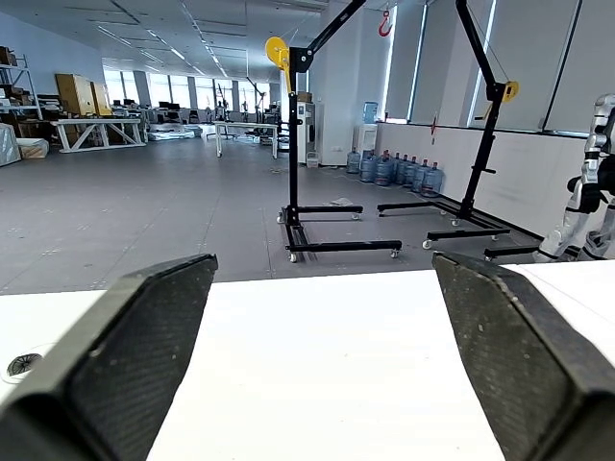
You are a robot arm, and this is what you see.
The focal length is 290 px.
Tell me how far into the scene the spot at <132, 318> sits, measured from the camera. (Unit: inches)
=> 2.5 inches
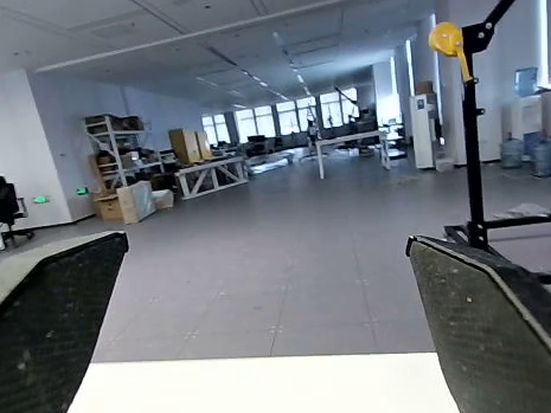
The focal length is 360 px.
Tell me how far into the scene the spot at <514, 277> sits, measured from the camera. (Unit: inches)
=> 2.4 inches
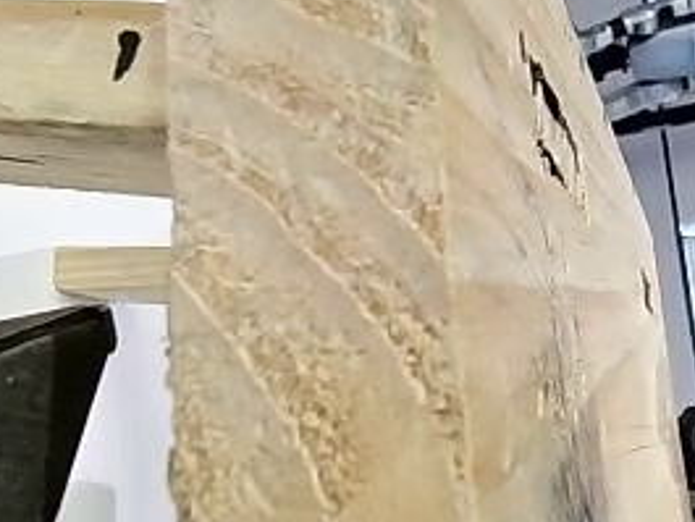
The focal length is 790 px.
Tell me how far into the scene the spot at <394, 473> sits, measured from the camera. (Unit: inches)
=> 2.4 inches
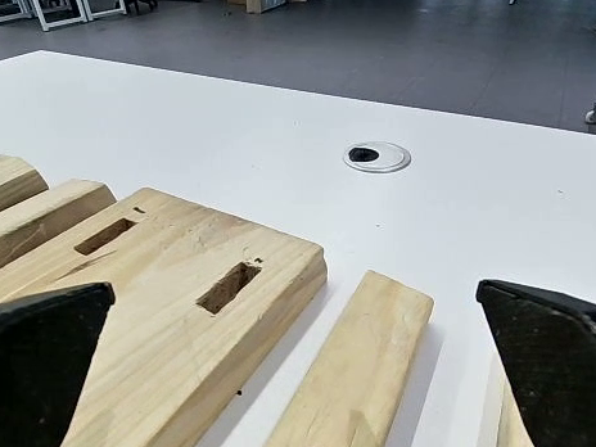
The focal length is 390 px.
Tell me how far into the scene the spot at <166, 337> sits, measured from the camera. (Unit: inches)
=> 6.2 inches
